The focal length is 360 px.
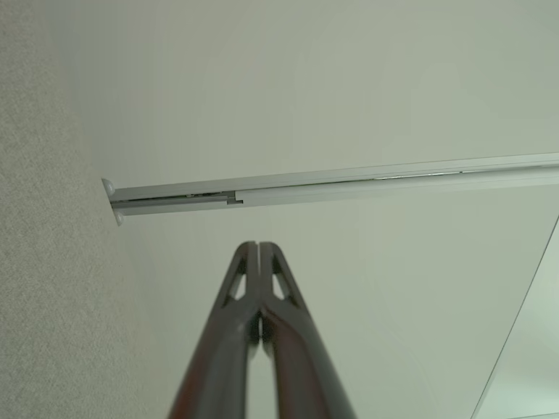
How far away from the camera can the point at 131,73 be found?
61.4cm

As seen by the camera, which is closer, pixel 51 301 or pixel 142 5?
pixel 51 301

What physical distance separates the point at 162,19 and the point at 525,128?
721 millimetres

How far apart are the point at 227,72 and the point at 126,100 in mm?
187

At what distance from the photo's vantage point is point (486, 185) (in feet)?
2.585

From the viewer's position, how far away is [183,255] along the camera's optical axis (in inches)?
31.94

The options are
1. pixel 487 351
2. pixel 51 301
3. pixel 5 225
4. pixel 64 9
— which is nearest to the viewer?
pixel 5 225

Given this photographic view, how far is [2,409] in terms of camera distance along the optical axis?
0.592 ft

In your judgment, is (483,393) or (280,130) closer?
(280,130)

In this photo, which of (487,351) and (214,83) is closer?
(214,83)

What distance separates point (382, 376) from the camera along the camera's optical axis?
1.094 m

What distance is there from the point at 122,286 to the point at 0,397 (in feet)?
0.692

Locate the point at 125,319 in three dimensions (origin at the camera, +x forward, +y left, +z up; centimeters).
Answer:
(37.9, 17.0, -12.1)

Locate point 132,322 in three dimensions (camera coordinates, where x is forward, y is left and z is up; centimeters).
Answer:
(40.3, 17.2, -13.3)

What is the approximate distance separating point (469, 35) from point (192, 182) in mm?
574

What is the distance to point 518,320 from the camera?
1.031m

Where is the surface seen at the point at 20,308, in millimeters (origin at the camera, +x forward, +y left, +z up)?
(208, 160, -61)

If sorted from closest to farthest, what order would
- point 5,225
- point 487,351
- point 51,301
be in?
point 5,225 → point 51,301 → point 487,351

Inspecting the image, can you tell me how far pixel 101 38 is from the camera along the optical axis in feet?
1.906

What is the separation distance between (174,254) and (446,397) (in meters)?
1.044

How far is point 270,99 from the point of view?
662 mm

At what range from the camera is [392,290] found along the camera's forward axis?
925 mm

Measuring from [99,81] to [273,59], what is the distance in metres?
0.304
